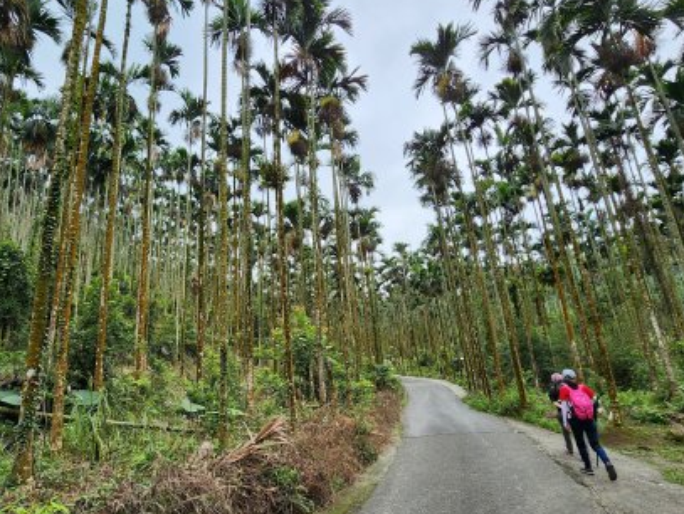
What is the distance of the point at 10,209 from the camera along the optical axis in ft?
112

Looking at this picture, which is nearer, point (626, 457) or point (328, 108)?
point (626, 457)

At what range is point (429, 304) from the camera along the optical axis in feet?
181

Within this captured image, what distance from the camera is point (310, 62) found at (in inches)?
535

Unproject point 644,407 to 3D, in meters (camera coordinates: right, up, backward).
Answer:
(9.63, -5.00, -14.27)

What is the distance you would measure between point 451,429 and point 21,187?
129 ft

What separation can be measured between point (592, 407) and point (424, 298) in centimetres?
4804

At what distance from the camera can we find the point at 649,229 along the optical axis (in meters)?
22.7

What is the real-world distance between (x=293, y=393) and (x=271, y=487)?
355 centimetres

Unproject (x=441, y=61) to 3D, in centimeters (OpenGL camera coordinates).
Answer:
(417, 858, -2020)

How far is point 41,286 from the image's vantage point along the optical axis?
4699mm

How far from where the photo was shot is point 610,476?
289 inches

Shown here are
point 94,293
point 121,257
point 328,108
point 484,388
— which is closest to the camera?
point 94,293

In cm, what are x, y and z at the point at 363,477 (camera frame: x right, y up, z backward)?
(41, -466, -824)

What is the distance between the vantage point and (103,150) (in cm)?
1795

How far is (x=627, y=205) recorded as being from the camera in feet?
84.6

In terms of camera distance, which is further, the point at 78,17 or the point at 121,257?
the point at 121,257

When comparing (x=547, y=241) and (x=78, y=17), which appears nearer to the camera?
(x=78, y=17)

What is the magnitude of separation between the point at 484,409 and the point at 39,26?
21374mm

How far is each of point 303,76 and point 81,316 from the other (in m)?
10.3

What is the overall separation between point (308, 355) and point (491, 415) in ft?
29.0

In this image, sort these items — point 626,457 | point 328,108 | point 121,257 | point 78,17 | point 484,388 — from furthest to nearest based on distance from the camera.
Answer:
point 121,257, point 484,388, point 328,108, point 626,457, point 78,17

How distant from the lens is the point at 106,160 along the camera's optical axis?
749 inches
